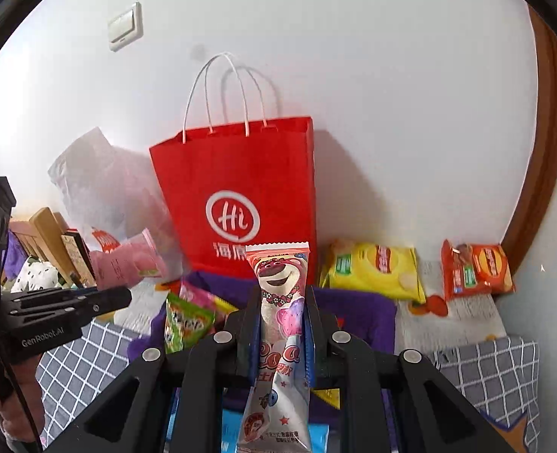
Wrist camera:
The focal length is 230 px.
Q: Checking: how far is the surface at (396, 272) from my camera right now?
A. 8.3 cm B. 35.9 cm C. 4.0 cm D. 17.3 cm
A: B
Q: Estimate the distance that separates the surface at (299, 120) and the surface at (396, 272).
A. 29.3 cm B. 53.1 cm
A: A
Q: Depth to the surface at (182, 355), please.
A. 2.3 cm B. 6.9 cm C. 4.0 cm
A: B
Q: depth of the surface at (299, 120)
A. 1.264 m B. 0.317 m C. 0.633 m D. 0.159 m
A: B
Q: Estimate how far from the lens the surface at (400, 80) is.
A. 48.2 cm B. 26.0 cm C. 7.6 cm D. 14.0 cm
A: B
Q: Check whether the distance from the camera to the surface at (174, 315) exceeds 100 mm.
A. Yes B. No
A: A
